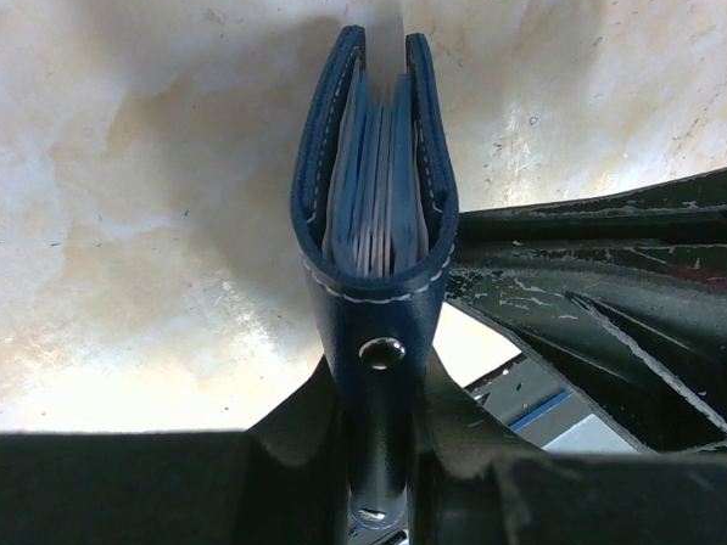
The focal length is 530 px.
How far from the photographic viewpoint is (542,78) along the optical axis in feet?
0.502

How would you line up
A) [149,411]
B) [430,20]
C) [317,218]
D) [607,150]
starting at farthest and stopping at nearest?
[607,150] → [149,411] → [430,20] → [317,218]

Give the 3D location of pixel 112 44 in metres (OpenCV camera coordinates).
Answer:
(-0.045, -0.041, 0.097)

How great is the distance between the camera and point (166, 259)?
130mm

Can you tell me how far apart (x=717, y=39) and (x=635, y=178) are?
5.6 centimetres

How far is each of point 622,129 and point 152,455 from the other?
19.8cm

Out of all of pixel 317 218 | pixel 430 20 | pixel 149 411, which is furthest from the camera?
pixel 149 411

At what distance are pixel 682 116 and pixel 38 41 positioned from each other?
0.212 meters

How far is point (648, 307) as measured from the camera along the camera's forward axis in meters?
0.110

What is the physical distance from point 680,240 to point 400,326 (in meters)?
0.071

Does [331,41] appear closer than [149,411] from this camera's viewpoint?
Yes

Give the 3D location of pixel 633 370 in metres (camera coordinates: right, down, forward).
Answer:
(0.068, 0.025, 0.129)

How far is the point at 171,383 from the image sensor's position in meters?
0.156

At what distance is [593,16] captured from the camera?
14.7 cm

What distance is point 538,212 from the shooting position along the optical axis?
0.389ft

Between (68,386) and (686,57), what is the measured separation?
22.1 centimetres

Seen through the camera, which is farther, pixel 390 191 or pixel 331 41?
pixel 331 41

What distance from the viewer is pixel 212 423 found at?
17.7 centimetres

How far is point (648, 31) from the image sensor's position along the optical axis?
0.532 feet

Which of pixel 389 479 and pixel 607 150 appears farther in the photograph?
pixel 607 150

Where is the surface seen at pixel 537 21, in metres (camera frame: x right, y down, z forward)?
(0.047, -0.067, 0.139)

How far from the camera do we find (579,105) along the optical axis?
16.8 cm
